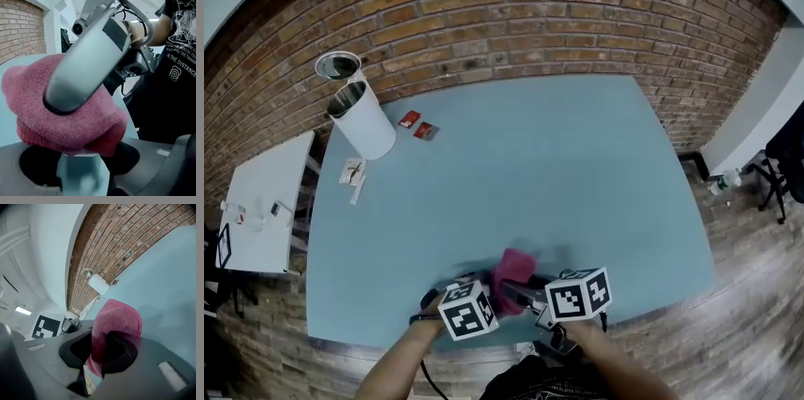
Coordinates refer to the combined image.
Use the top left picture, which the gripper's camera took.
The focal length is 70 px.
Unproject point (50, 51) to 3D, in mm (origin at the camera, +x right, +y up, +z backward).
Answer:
(-871, 937, -1043)

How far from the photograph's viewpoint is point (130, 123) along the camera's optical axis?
0.548 ft

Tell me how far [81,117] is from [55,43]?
5.170 feet

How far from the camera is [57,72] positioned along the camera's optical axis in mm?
37

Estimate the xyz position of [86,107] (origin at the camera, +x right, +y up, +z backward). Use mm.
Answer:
(-10, -8, -60)

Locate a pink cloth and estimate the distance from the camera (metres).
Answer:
(67, 130), 0.051 metres

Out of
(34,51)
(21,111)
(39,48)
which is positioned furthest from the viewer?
(39,48)

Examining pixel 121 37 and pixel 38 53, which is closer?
pixel 121 37

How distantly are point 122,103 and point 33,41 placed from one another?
1271mm

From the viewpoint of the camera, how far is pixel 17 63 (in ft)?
0.806

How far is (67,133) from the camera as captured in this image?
0.051m

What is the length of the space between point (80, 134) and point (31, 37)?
4.151 ft

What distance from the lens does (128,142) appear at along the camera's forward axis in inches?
1.92

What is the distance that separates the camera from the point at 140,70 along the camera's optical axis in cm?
12.1

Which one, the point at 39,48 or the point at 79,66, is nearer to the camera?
the point at 79,66

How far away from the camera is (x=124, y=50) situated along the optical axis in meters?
0.054

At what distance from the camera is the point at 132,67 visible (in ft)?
0.391

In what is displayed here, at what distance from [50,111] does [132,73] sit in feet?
0.474
